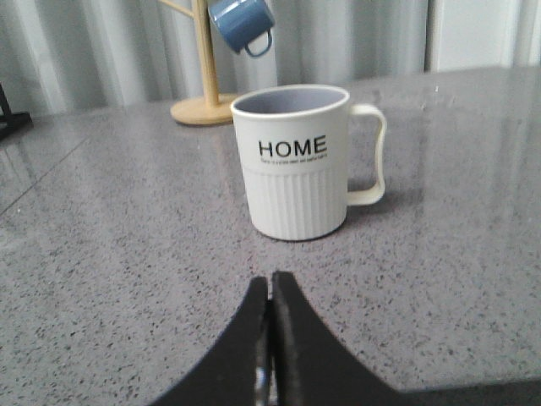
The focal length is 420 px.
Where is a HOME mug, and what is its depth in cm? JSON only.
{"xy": [293, 166], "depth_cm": 27.2}
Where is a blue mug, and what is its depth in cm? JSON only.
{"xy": [243, 26], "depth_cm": 55.5}
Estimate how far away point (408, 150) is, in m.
0.436
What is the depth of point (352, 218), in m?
0.324
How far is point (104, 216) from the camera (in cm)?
36.6
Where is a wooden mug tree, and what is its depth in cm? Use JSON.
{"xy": [203, 102], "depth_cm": 65.5}
